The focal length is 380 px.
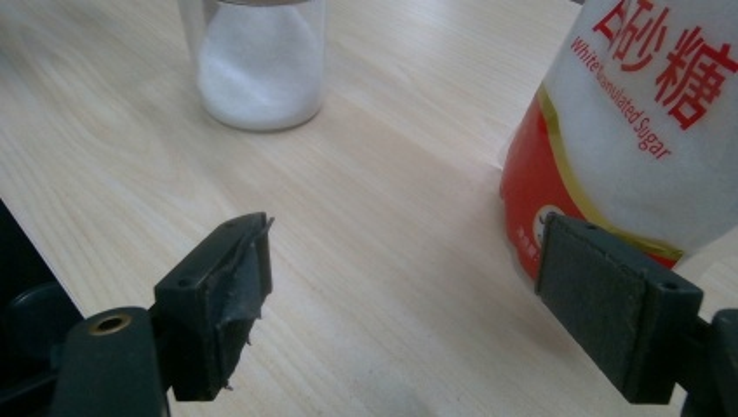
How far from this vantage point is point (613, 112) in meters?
0.131

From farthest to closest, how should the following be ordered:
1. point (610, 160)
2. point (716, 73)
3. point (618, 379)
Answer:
point (610, 160), point (716, 73), point (618, 379)

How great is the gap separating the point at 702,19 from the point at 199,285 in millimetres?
137

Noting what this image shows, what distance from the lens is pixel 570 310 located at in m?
0.088

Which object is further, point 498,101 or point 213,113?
point 498,101

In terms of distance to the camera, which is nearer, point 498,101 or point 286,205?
point 286,205

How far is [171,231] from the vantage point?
175 mm

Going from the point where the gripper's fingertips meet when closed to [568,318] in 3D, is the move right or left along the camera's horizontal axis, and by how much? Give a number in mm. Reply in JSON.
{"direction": "right", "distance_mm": 39}

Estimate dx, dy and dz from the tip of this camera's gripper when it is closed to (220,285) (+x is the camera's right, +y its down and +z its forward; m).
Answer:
(-0.036, 0.008, -0.042)

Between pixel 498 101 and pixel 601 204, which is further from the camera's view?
pixel 498 101

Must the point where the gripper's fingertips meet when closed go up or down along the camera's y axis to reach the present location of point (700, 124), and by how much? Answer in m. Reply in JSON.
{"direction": "up", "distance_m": 0.030}

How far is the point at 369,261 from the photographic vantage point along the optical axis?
0.178m

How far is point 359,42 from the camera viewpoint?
0.328 metres

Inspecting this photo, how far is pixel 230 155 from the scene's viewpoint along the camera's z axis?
0.215 metres

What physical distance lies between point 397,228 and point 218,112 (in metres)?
0.128

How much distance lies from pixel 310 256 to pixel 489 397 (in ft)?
0.310

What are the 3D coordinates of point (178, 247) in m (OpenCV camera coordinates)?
(-0.086, 0.018, 0.170)

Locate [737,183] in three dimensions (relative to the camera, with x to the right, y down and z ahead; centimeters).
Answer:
(9.6, -0.7, 9.8)

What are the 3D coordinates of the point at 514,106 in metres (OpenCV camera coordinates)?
(0.112, -0.078, 0.288)

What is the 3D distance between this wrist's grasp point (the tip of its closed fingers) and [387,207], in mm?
90

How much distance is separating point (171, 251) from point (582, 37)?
7.79 inches

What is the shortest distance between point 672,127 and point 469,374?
0.358ft

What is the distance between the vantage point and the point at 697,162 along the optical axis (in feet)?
0.342

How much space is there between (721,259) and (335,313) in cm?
21.9

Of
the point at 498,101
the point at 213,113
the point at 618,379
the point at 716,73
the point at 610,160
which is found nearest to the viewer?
the point at 618,379

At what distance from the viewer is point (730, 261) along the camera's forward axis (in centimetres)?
21.1

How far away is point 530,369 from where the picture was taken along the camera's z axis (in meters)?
0.153
